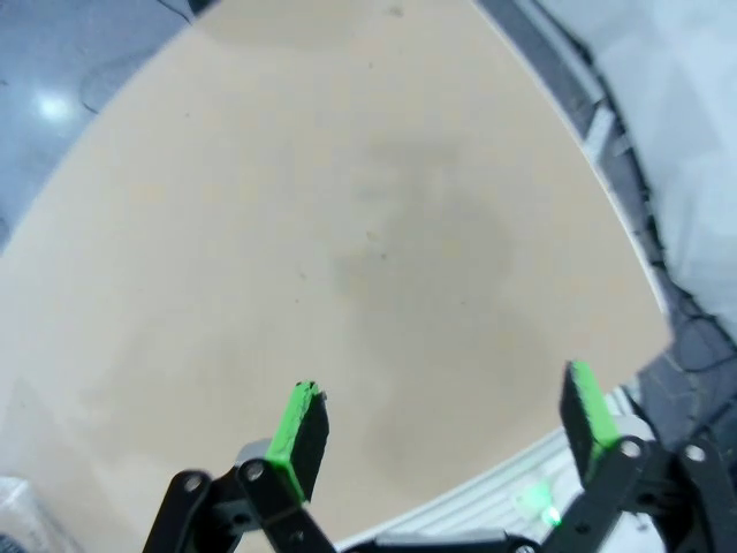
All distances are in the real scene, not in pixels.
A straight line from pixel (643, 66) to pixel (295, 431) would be 134.9 centimeters long.
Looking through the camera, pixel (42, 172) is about 144.3 centimeters away.
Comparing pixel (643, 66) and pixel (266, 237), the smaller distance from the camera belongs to pixel (266, 237).
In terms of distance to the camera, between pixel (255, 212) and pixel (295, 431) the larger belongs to pixel (255, 212).
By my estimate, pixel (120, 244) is 43.3 centimeters from the camera.
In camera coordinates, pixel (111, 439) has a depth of 46.4 centimeters.
